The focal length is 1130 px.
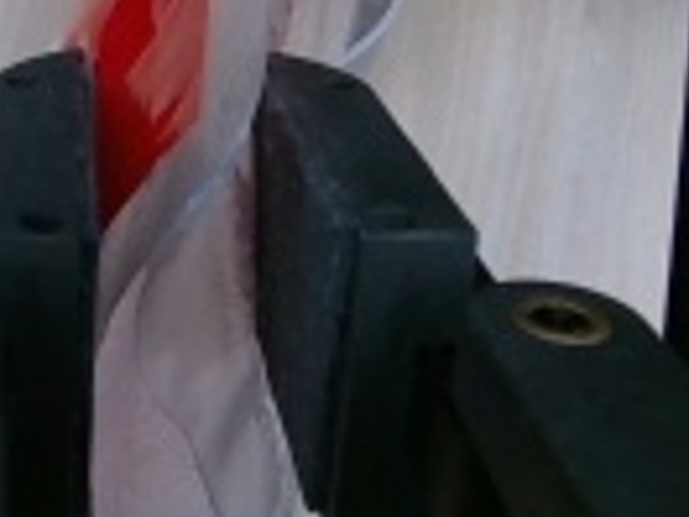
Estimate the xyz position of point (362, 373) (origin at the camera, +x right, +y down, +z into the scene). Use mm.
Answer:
(1, 8, 88)

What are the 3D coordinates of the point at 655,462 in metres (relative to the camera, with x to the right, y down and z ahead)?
(0.017, 0.011, 0.070)

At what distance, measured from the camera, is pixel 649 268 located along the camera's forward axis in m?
0.394

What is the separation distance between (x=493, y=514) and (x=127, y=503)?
0.150 ft

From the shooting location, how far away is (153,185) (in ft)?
0.326

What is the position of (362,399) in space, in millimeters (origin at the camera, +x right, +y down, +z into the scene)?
(1, 10, 89)

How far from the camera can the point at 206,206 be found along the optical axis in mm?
98

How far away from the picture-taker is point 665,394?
76 mm

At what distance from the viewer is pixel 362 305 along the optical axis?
8.5cm

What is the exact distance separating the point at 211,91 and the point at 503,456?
1.61 inches

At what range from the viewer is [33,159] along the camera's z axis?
0.090 metres

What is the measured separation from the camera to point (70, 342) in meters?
0.083

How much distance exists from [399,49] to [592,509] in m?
0.341

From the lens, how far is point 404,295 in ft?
0.280

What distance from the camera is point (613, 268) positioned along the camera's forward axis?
0.393 metres

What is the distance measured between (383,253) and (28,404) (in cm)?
2.9
